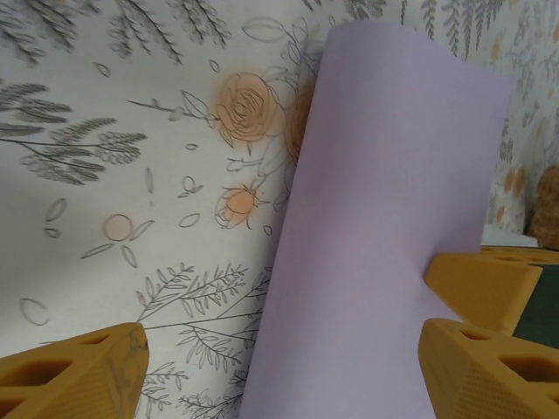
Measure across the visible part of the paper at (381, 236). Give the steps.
True span ≈ 7.3 cm
Edge pixels: (287, 214), (443, 251)
Span in the image = √((443 − 287)² + (251 − 214)²) = 160 px
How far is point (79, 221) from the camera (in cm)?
10.5
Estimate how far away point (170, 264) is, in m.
0.129
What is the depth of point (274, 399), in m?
0.148
